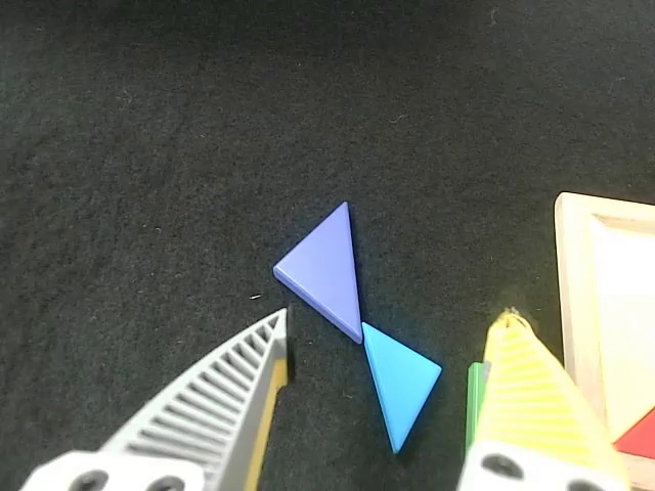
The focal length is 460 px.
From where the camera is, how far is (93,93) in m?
0.263

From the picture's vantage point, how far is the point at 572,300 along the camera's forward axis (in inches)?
7.35

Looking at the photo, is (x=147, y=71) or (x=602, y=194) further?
(x=147, y=71)

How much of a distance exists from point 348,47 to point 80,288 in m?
0.198

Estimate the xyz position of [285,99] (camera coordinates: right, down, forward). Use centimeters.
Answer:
(-1.7, -7.7, 25.7)

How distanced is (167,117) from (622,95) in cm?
24.4

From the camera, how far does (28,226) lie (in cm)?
21.8

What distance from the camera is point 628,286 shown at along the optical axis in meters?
0.188

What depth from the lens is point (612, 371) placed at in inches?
6.76

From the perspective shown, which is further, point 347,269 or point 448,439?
point 347,269

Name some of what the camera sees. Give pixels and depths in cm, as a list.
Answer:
- small blue triangle (399,382): 17.2 cm
- purple triangle (325,271): 19.5 cm

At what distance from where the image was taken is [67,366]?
0.184m

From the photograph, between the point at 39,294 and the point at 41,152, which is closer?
the point at 39,294

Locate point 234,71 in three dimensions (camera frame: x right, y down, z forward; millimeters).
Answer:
(-47, -98, 270)

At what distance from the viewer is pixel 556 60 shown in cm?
26.6

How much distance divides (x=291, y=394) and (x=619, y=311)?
0.132 m

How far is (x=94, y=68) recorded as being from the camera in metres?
0.274
